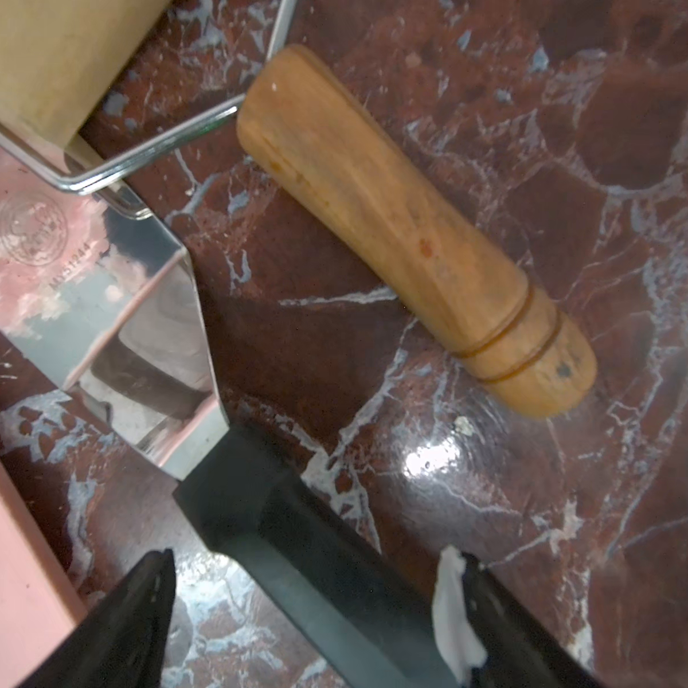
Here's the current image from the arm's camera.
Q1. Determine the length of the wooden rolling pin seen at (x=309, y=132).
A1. ~11.4 centimeters

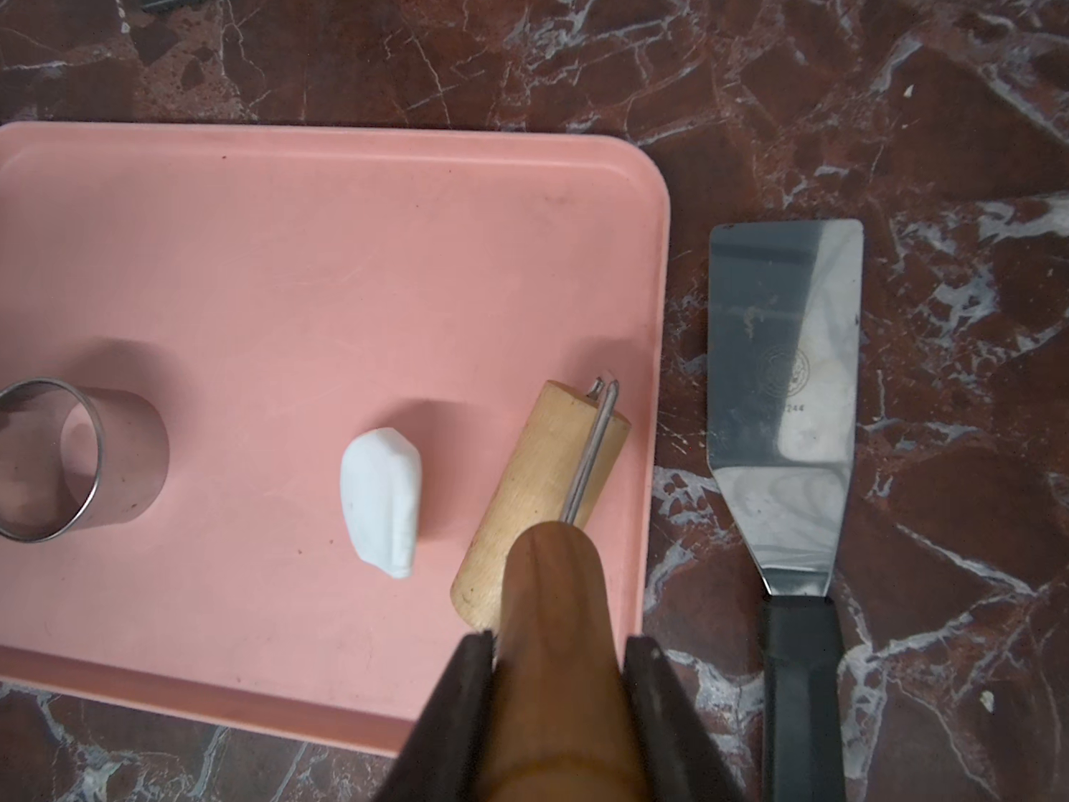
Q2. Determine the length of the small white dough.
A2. ~6.0 centimeters

